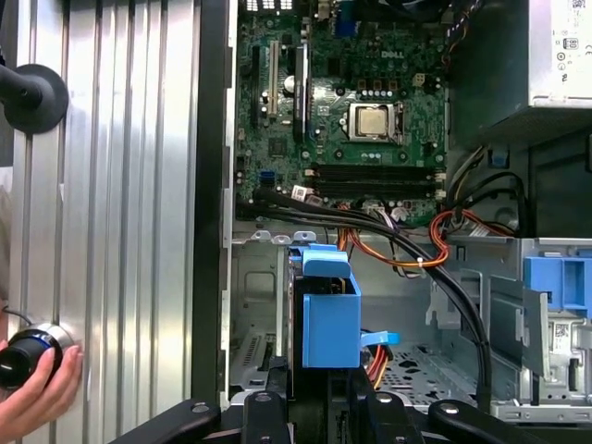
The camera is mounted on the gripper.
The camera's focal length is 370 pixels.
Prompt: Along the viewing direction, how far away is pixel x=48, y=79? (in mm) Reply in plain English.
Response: The camera depth at pixel x=48, y=79 is 435 millimetres.

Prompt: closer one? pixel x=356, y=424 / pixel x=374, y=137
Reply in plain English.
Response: Of the two, pixel x=356, y=424 and pixel x=374, y=137, the one nearest the camera is pixel x=356, y=424.

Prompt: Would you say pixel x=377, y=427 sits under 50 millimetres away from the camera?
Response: no

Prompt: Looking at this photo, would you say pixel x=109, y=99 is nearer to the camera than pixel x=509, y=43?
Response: no

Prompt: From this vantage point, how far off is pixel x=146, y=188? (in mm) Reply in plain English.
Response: The distance between the lens and pixel x=146, y=188 is 438 millimetres.

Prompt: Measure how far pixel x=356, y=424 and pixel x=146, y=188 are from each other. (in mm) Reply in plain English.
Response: The segment joining pixel x=356, y=424 and pixel x=146, y=188 has a length of 396 millimetres.

